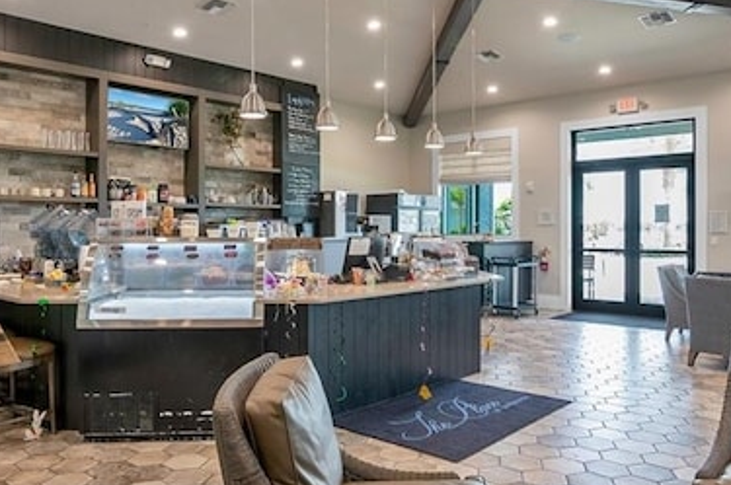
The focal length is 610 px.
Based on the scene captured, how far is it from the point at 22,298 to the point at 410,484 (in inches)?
123

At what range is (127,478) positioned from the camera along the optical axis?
3352 millimetres

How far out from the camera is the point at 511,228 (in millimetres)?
10174

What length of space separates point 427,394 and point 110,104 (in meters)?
5.03

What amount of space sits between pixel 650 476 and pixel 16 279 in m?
4.93

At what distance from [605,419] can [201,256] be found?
3037mm

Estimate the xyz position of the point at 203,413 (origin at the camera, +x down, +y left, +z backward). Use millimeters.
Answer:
(1110, 1051, -3977)

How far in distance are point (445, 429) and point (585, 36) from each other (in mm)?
5643

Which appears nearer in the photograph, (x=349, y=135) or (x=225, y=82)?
(x=225, y=82)

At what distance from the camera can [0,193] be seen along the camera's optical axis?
609 cm

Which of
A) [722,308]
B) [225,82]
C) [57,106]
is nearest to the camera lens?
[722,308]

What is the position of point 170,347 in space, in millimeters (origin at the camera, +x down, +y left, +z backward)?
(676, 1260, -3941)

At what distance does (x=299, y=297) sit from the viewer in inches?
163

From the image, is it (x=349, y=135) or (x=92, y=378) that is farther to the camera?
(x=349, y=135)

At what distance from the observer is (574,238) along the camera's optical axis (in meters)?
9.56

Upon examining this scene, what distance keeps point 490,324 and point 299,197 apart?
3.30m

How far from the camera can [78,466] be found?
3.51m

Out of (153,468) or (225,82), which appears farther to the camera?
(225,82)

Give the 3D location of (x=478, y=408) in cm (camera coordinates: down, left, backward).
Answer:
(124, -85, -460)

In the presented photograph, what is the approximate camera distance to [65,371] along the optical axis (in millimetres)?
4068

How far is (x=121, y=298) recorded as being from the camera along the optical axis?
4.10 metres

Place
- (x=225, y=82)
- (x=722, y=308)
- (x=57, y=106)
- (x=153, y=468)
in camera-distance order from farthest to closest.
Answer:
1. (x=225, y=82)
2. (x=57, y=106)
3. (x=722, y=308)
4. (x=153, y=468)

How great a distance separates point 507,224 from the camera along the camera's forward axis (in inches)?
406
